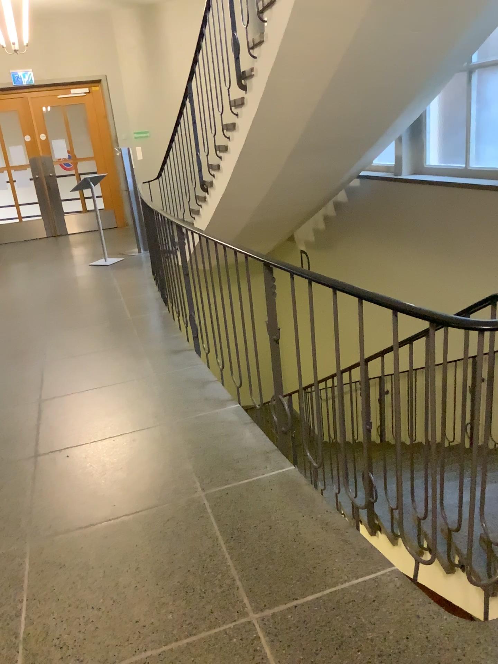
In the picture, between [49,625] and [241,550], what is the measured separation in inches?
26.0

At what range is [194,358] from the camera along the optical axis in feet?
12.1

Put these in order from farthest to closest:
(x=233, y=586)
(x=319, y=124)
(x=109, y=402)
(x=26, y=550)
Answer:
(x=319, y=124)
(x=109, y=402)
(x=26, y=550)
(x=233, y=586)

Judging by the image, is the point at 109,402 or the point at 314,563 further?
the point at 109,402

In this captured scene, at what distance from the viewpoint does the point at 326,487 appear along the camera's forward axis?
11.7 feet

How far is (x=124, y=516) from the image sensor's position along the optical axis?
2.20 m

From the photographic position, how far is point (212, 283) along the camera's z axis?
306cm

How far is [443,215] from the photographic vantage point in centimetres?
478

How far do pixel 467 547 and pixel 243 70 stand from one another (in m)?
3.44

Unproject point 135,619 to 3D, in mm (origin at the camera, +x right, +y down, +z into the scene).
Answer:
(-352, 921, 1718)

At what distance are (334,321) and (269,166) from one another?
306 cm

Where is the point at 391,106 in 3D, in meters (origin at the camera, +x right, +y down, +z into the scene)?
(1.07, -1.63, 4.10)

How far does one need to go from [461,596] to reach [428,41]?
3.11 m

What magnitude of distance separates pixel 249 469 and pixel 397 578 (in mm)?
839

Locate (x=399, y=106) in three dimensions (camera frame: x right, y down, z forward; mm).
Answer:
(1139, -1640, 4137)

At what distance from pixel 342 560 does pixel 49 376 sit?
2.50 meters

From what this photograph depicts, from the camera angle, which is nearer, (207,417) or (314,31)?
(207,417)

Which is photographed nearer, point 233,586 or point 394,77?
point 233,586

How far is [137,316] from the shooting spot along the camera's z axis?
4707mm

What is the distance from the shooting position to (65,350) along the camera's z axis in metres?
4.12

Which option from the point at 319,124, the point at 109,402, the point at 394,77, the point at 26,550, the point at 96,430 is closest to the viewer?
the point at 26,550

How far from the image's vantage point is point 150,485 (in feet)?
7.85

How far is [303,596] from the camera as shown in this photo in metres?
1.74
